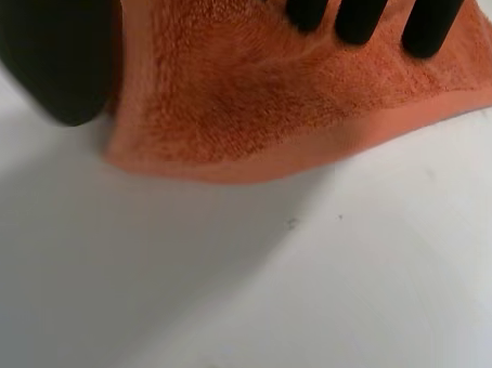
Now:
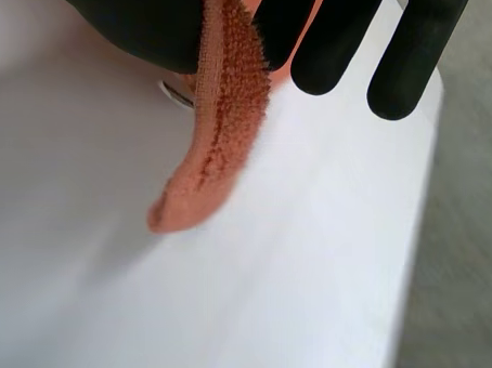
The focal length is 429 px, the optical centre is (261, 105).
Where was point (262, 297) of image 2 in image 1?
out of view
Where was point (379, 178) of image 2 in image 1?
out of view
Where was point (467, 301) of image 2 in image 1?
out of view
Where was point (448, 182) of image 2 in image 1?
out of view
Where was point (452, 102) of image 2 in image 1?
out of view
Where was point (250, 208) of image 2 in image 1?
out of view
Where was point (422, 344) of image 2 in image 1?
out of view
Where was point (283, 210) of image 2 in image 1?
out of view
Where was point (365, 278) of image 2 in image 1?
out of view
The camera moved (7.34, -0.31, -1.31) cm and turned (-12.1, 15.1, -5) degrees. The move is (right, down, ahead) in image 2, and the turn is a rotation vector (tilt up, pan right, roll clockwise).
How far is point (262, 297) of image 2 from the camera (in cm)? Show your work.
In image 1: out of view, so can't triangulate
Depth by eye ≈ 23.4 cm
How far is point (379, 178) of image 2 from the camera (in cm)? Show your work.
In image 1: out of view, so can't triangulate
Depth by eye ≈ 38.0 cm
